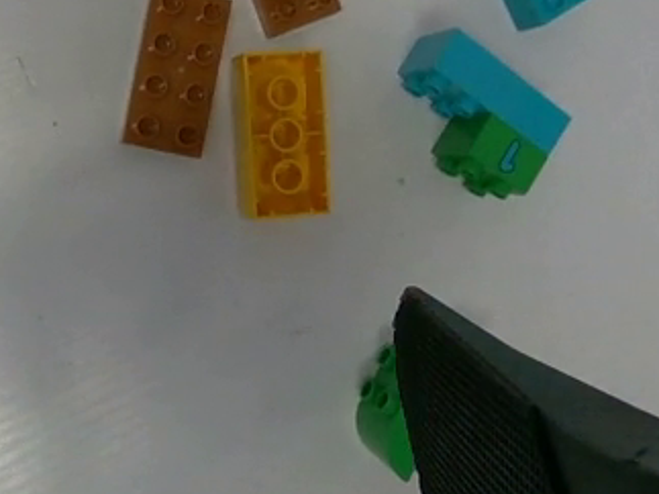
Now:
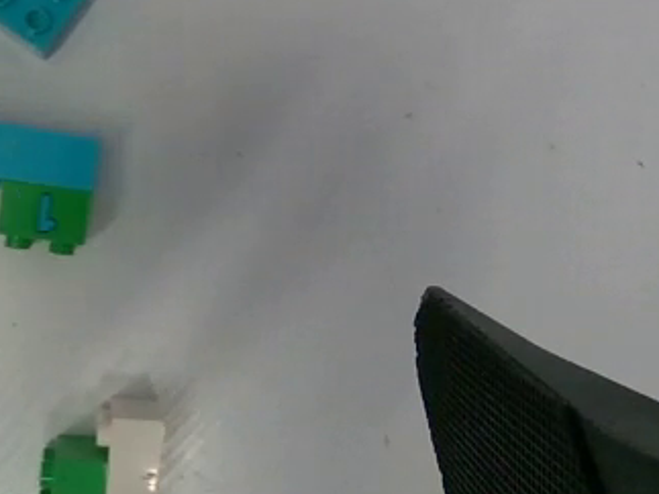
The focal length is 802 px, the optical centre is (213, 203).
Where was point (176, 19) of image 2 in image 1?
[624, 47]
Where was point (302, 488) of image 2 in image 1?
hidden
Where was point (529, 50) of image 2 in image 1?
out of view
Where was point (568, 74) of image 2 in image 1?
out of view
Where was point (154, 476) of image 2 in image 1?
hidden
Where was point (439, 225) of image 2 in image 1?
out of view
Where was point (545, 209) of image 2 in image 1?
out of view
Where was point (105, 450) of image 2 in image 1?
hidden
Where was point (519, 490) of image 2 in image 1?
on the gripper
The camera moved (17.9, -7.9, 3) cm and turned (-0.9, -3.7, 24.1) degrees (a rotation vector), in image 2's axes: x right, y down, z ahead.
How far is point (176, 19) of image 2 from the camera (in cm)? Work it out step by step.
Match in image 1: (624, 47)
Lens distortion: small
With the camera's turn undone = (624, 47) rotated by (0.9, 3.7, -24.1) degrees = (585, -142)
Disparity in x = 585 - 176 = 409 px
Pixels from centre = 585 - 213 = 372 px
Depth = (focal length · move right - pixels from centre · move ahead) / disparity = (802 · 17.9 - 372 · 3) / 409 = (14355.8 - 1116) / 409 = 13239.8 / 409 = 32.4 cm
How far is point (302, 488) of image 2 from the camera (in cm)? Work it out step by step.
Match in image 1: hidden, so can't triangulate
Depth ≈ 32.9 cm
